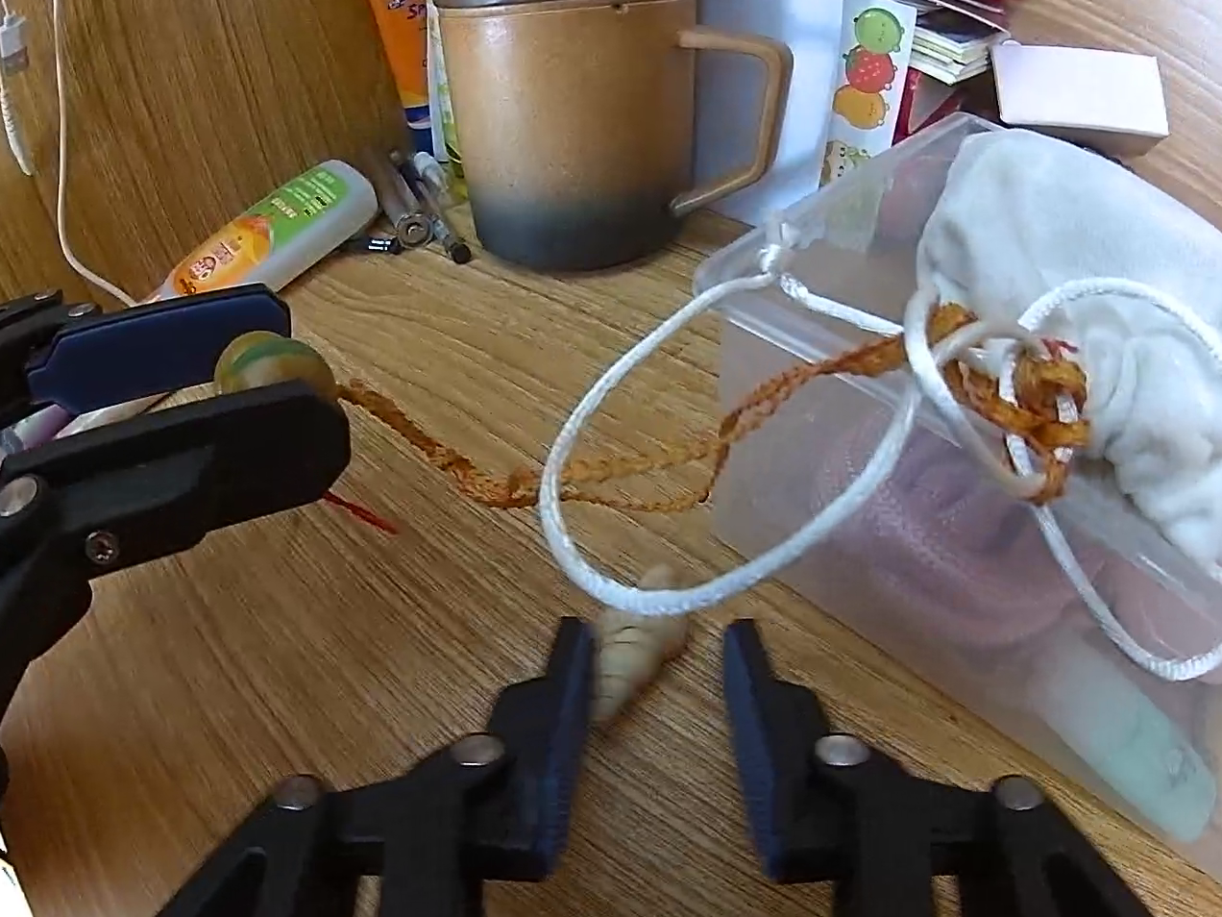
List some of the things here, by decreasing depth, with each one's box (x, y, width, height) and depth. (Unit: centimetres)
- pen: [410, 152, 40, 54]; 25.7 cm
- pen: [363, 150, 68, 98]; 22.0 cm
- pen: [389, 150, 84, 114]; 21.0 cm
- white plastic bottle: [60, 160, 319, 275]; 20.4 cm

